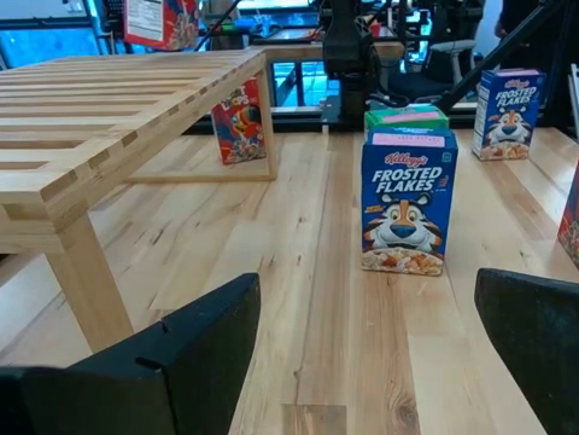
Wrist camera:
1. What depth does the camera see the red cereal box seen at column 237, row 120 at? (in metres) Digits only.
0.60
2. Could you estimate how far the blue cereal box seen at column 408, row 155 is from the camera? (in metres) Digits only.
0.31
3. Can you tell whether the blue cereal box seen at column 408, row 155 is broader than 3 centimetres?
Yes
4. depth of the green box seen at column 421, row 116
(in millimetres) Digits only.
364
